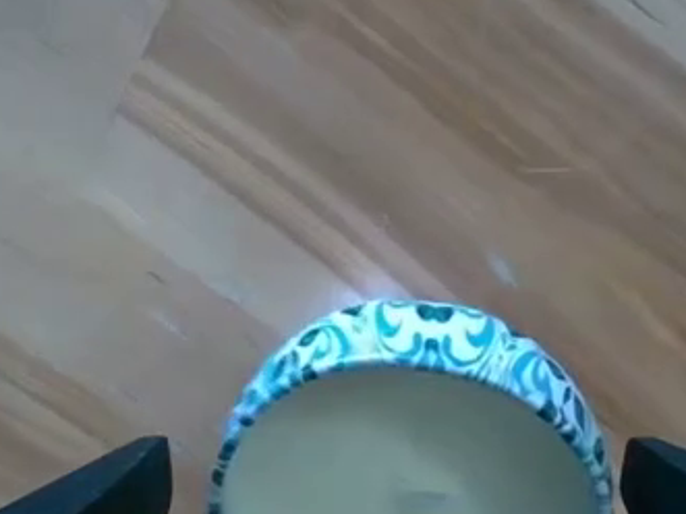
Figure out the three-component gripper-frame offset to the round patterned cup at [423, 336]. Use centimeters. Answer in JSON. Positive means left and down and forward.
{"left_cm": 0.0, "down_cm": -2.3, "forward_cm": -0.4}
